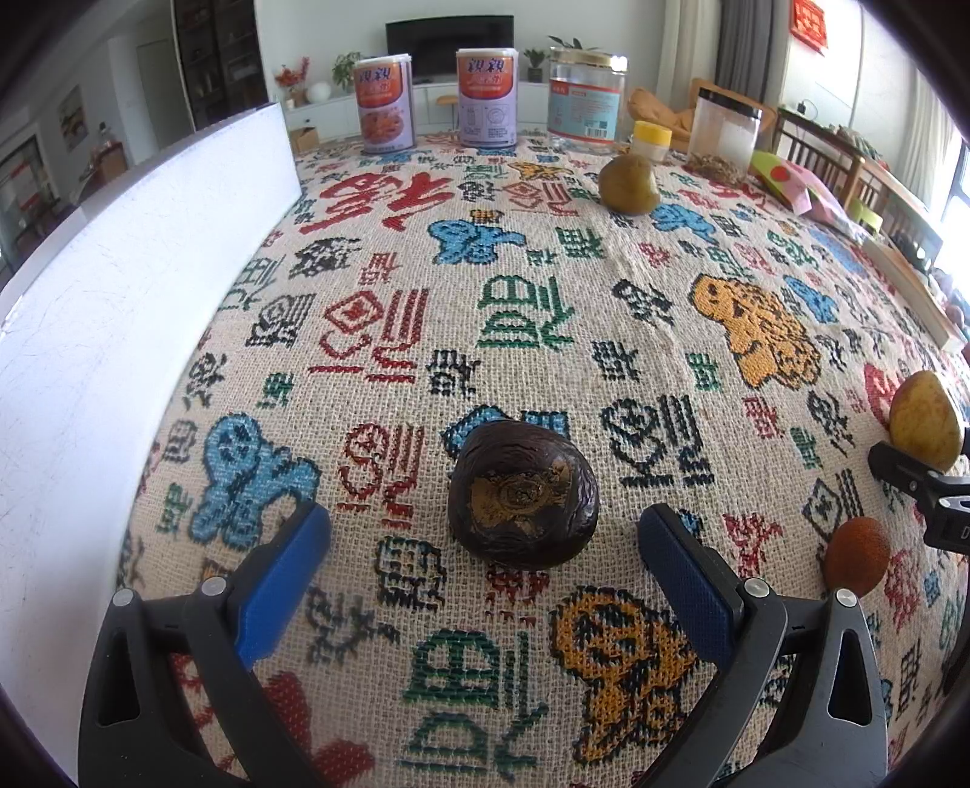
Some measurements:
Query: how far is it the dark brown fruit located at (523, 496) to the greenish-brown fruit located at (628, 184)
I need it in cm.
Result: 22.9 centimetres
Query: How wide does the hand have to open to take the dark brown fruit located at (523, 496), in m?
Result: 0.039 metres
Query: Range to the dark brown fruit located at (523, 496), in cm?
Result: 8.9 centimetres
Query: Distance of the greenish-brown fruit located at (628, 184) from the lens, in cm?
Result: 21.0 centimetres
